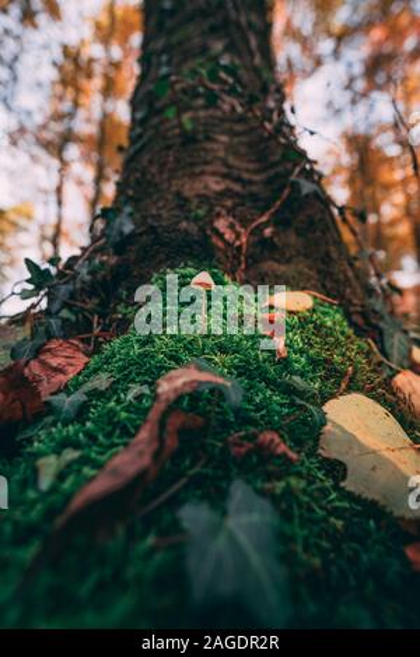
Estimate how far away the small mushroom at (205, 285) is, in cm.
34.6
